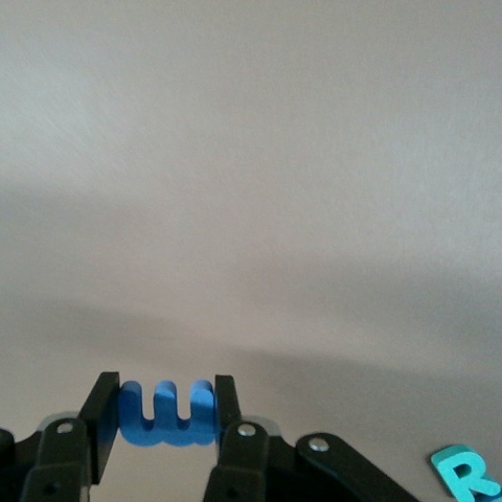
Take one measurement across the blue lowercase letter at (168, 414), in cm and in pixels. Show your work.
Physical span: about 2.4 cm
Edge pixels: (167, 380), (169, 443)
Span in pixels = sqrt((169 - 167)^2 + (443 - 380)^2) = 63 px
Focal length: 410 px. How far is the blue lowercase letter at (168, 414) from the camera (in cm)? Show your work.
Depth = focal length * physical span / span in pixels = 410 * 2.4 / 63 = 15.6 cm
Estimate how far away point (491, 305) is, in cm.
23.5
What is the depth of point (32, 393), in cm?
28.0
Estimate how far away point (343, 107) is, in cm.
22.9
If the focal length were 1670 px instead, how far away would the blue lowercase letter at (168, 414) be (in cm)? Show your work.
Depth = focal length * physical span / span in pixels = 1670 * 2.4 / 63 = 63.6 cm
